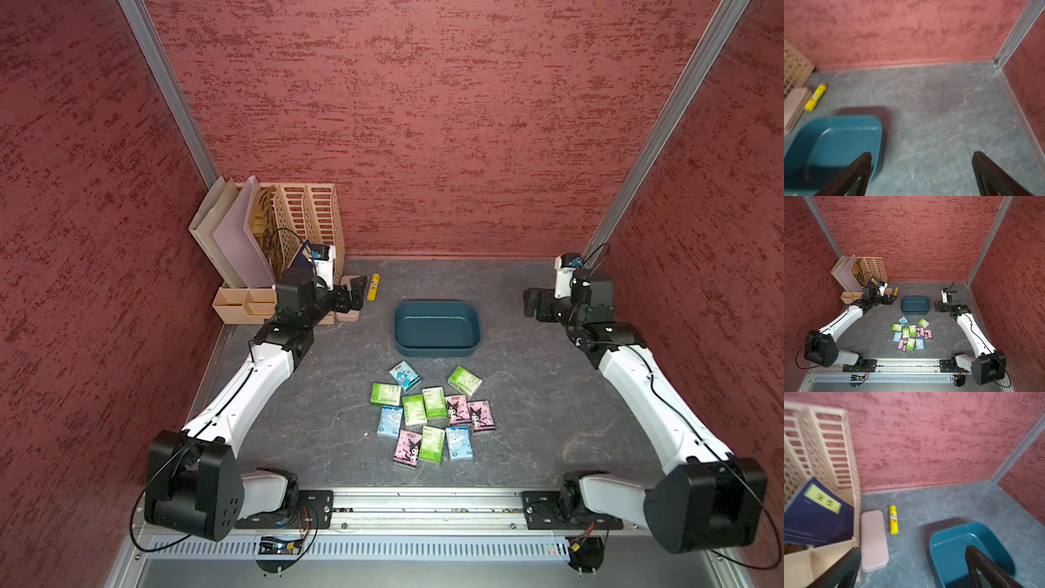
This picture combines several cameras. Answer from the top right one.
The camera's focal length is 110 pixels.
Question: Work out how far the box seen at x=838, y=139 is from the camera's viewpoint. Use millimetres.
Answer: 363 millimetres

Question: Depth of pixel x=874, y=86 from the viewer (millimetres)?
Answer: 457 millimetres

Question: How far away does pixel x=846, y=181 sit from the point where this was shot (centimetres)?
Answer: 7.1 centimetres

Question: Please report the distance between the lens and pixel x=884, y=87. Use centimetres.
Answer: 44.7 centimetres

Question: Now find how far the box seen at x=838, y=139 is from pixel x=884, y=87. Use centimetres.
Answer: 21.6 centimetres

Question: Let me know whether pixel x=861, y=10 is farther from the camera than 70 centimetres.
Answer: no

